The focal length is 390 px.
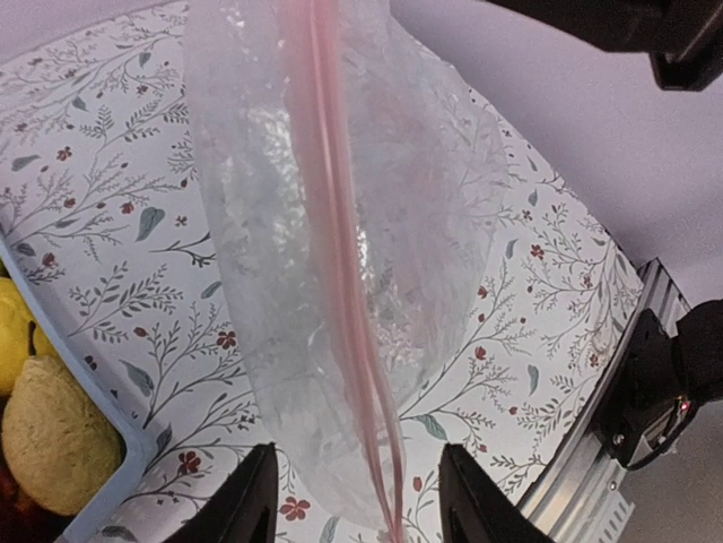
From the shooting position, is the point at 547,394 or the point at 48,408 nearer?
the point at 48,408

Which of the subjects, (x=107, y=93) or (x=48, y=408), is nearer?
(x=48, y=408)

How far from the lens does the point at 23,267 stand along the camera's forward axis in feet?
0.731

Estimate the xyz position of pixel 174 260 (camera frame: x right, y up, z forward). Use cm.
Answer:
(-13.6, 0.4, 26.5)

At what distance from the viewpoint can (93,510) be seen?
4.56 inches

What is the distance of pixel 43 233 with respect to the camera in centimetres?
23.9

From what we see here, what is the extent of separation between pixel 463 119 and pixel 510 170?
8.6 cm

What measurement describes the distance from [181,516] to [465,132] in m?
0.465

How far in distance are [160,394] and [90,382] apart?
0.086 m

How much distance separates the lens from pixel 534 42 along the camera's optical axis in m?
0.437

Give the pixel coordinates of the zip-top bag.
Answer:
(339, 249)

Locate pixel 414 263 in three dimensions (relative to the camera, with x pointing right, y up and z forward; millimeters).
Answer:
(46, 3, 313)

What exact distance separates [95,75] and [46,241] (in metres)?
0.215

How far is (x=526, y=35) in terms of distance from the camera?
17.27 inches

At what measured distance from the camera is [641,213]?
0.437 m

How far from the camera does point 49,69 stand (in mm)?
309

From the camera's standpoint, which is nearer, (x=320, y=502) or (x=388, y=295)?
(x=320, y=502)

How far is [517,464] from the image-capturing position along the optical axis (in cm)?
26.5

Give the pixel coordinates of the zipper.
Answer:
[333,226]
